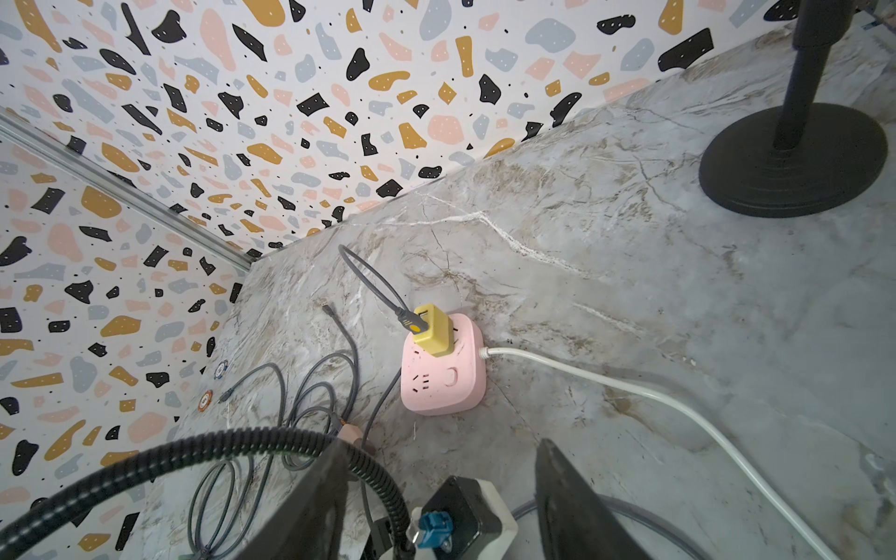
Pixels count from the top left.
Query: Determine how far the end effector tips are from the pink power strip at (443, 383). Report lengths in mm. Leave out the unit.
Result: 244
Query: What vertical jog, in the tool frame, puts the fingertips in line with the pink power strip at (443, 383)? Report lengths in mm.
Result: down: 155
